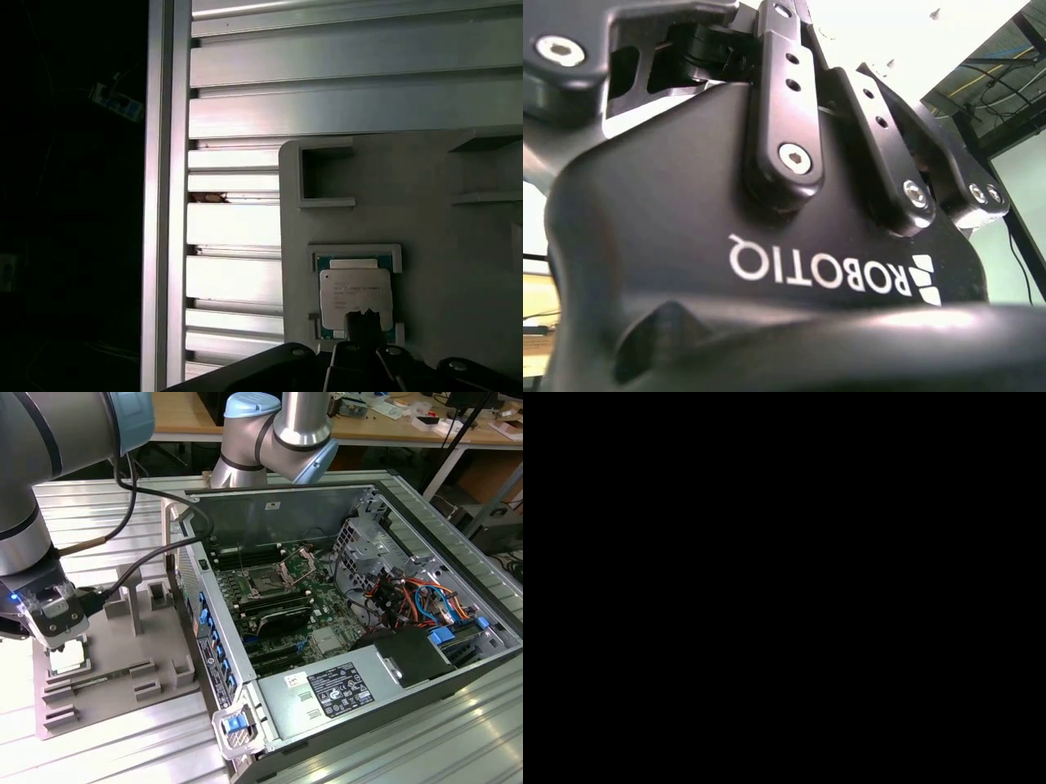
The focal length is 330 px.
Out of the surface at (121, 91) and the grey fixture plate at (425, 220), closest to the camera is the grey fixture plate at (425, 220).
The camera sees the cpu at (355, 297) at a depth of 19.0 cm.
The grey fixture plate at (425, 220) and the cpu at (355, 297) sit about 6.2 cm from each other.
